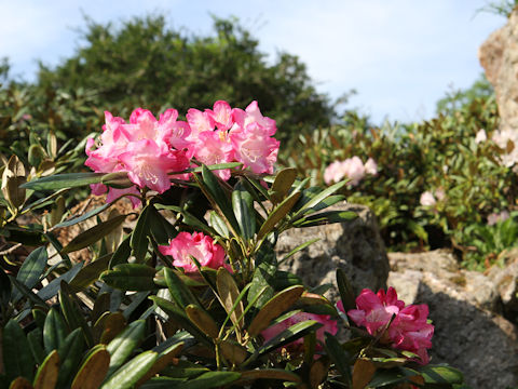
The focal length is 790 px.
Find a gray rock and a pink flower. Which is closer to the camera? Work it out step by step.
Gray rock: at (339, 252), depth ≈ 190.7 cm
Pink flower: at (401, 323), depth ≈ 100.7 cm
Comparison: 100.7 < 190.7
Closer: pink flower
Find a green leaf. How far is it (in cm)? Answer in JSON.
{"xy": [64, 180], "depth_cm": 95.6}
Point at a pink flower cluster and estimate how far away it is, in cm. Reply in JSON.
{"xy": [180, 144], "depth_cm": 99.2}
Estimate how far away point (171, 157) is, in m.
0.962
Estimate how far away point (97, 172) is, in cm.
99.0
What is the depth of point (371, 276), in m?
1.986
